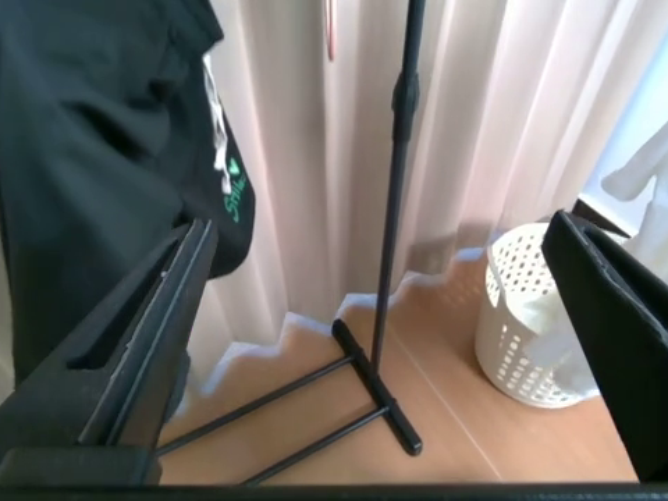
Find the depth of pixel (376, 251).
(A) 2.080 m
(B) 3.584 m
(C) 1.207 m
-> (C) 1.207 m
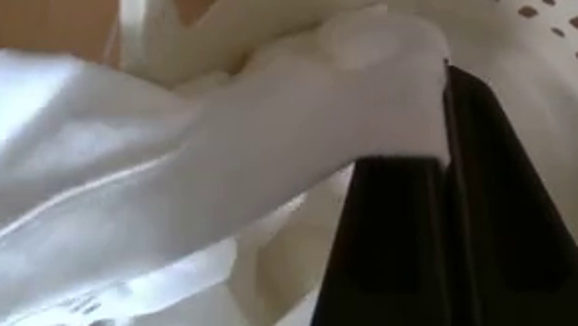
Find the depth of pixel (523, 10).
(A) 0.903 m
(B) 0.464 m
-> (B) 0.464 m
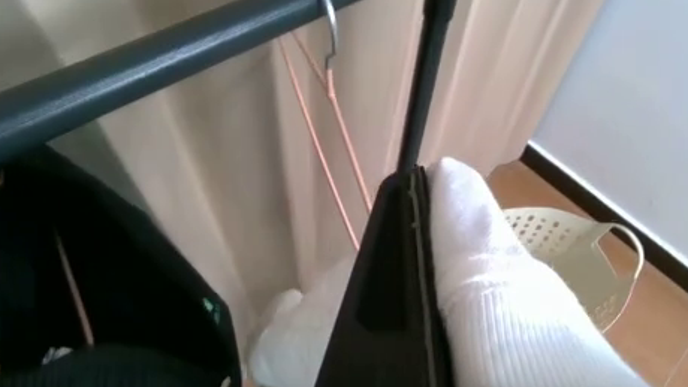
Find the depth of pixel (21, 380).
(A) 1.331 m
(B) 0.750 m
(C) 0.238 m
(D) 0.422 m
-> (C) 0.238 m
